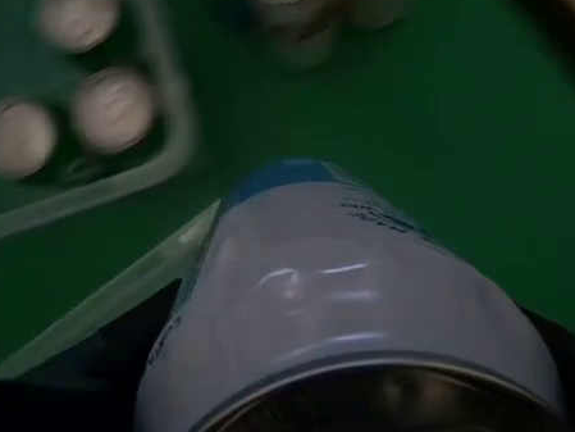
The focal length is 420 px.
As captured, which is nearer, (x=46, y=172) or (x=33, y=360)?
(x=46, y=172)

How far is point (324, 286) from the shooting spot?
0.206 feet

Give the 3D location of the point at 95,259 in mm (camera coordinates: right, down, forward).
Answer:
(-191, 43, 408)

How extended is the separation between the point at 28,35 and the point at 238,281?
469 millimetres

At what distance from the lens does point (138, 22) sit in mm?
280

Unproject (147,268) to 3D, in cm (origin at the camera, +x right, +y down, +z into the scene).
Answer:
(-13.6, 5.1, 40.3)

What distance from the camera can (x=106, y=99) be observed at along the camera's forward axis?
27.3cm

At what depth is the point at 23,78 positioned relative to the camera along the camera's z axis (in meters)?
0.41

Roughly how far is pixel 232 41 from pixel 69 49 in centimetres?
16.0

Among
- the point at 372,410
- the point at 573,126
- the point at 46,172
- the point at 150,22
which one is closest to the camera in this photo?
the point at 372,410

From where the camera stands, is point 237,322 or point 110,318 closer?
point 237,322

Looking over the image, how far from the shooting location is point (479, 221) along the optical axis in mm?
376

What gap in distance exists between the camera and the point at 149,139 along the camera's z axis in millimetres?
278

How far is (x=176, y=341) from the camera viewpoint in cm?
6.7

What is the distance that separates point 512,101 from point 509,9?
0.266ft

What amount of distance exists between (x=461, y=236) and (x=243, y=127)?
0.22 m

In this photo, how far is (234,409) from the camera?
0.168 feet

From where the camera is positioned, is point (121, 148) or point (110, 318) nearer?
point (121, 148)

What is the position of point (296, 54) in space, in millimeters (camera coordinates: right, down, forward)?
(7, -132, 345)

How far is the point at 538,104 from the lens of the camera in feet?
1.22

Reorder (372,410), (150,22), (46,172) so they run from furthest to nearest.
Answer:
(46,172) > (150,22) > (372,410)

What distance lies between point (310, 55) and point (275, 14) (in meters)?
0.07

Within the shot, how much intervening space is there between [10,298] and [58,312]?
0.06 meters
